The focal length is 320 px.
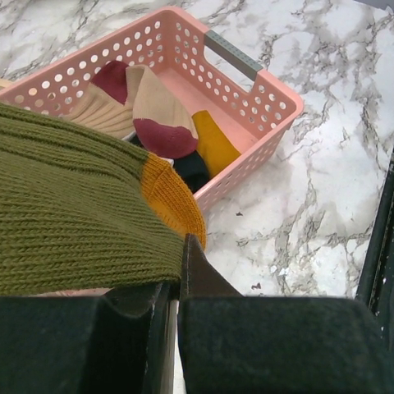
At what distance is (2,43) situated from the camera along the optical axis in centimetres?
45.5

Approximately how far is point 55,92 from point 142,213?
281 millimetres

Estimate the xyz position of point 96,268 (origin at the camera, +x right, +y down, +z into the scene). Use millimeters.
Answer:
(-30, 21, 95)

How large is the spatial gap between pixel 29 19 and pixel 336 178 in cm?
49.4

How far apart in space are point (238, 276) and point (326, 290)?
90mm

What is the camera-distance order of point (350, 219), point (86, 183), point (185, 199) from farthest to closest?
1. point (350, 219)
2. point (185, 199)
3. point (86, 183)

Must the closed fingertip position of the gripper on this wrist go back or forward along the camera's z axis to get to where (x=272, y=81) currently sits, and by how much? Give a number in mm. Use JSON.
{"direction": "forward", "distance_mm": 179}

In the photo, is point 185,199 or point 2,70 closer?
point 185,199

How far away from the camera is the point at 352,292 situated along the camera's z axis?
0.319 m

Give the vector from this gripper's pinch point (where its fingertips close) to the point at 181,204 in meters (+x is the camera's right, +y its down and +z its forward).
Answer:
(-0.001, -0.017, 0.008)

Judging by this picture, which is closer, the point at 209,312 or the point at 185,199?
the point at 209,312

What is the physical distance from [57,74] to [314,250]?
32.4 cm

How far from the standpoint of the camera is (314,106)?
0.428m

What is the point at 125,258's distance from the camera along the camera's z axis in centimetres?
9.7

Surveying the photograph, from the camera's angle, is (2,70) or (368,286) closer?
(368,286)

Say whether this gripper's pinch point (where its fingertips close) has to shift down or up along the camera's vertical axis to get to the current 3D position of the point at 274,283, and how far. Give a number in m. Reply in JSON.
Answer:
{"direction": "down", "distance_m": 0.066}

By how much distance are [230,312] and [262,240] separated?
31.6 centimetres

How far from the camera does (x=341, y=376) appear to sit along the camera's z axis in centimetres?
2.9

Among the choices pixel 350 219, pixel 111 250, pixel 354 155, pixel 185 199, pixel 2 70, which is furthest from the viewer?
pixel 2 70

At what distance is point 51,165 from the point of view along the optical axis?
116mm

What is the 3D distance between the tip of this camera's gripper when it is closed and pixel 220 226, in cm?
19.7

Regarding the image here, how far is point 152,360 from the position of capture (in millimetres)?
65

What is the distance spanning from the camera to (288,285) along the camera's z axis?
0.319 metres

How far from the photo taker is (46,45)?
45.7cm

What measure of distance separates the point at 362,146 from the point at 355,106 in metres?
0.066

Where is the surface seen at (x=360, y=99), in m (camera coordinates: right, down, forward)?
(0.223, -0.133, 0.438)

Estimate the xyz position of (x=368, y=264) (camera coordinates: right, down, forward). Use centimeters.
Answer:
(18.0, 7.1, 33.4)
